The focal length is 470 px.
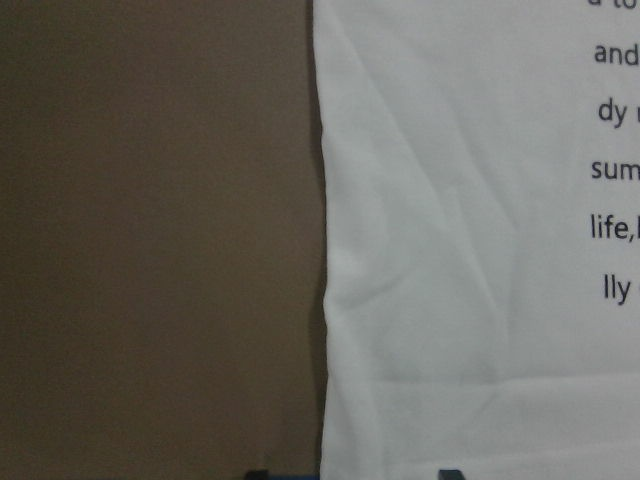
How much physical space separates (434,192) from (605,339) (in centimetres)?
8.6

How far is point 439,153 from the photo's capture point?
165 millimetres

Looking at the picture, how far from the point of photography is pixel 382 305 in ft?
0.520

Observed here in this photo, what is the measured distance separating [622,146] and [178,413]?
188 millimetres

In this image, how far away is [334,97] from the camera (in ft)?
0.520

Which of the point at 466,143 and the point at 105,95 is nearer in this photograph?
the point at 105,95

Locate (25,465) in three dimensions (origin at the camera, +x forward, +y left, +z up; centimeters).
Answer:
(13.8, 8.8, -6.6)

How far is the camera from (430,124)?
0.164m

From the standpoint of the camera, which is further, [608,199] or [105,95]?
[608,199]

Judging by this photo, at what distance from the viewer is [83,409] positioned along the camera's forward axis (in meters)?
0.141

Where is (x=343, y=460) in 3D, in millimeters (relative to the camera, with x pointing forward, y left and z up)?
(154, -8, -72)

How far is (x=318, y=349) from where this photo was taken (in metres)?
0.154

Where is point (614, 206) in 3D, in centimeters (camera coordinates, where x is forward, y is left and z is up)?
(17.7, -11.2, 1.4)

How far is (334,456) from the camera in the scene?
154 millimetres

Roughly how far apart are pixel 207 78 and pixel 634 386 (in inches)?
7.53

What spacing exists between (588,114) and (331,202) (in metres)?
0.106

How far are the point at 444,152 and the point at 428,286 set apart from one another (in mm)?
48

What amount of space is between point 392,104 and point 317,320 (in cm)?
7.9

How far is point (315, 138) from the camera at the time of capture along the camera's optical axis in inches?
6.17

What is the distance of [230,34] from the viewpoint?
15.3 cm
